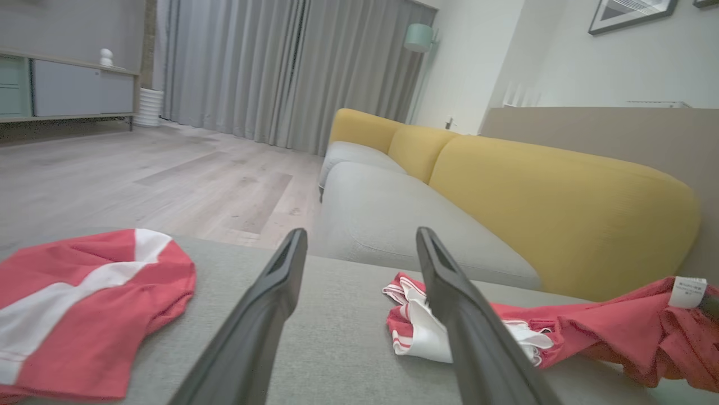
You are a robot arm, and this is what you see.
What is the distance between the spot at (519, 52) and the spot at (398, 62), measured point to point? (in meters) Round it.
2.0 m

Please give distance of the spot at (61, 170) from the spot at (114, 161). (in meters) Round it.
0.3 m

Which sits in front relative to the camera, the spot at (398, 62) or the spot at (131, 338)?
the spot at (131, 338)

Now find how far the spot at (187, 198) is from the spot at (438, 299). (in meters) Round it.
1.6 m

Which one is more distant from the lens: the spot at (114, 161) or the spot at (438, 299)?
the spot at (114, 161)

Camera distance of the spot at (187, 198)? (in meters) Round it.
1.4 m

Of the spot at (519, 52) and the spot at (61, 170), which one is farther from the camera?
the spot at (519, 52)

